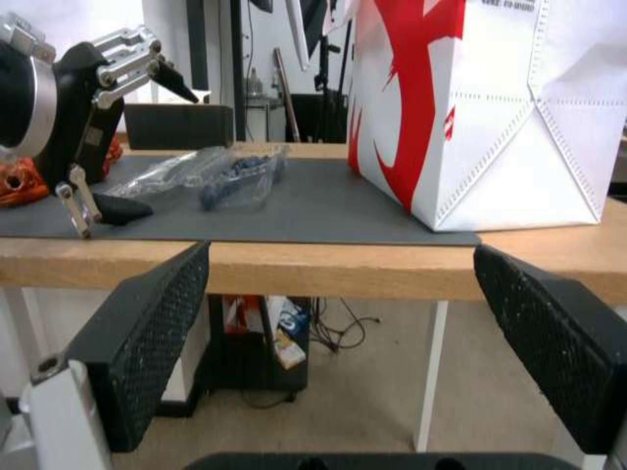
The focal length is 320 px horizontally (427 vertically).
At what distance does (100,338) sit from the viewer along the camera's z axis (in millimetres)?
69

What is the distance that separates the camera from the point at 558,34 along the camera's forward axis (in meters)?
0.283

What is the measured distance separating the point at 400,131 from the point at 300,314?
47.75 inches

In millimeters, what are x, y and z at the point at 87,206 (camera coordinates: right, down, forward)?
(-194, -19, 270)

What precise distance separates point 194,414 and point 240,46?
1.174 meters

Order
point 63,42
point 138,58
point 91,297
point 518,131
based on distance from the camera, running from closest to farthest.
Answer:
point 138,58 → point 518,131 → point 63,42 → point 91,297

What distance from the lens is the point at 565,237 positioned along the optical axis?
0.309 metres

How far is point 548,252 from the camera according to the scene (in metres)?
0.275

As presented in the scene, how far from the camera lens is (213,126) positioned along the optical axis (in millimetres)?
746

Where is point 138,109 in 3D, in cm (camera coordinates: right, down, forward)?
(-40.3, -21.8, 72.3)

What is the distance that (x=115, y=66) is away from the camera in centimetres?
23.2

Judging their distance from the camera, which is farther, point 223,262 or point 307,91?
point 307,91

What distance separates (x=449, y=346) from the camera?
1.503 m

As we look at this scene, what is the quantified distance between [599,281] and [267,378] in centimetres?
114.3

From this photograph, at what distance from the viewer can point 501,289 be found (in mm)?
102

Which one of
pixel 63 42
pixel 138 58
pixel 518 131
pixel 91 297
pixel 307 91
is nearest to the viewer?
pixel 138 58

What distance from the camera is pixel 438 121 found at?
28.6 centimetres

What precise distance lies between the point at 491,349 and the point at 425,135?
4.900ft

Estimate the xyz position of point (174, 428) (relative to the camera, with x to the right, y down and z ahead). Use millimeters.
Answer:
(-477, 494, 1076)

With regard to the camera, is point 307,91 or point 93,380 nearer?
point 93,380

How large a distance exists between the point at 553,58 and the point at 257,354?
124.5 cm

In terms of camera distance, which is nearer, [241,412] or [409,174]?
[409,174]

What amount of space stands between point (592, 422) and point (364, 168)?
0.419 metres
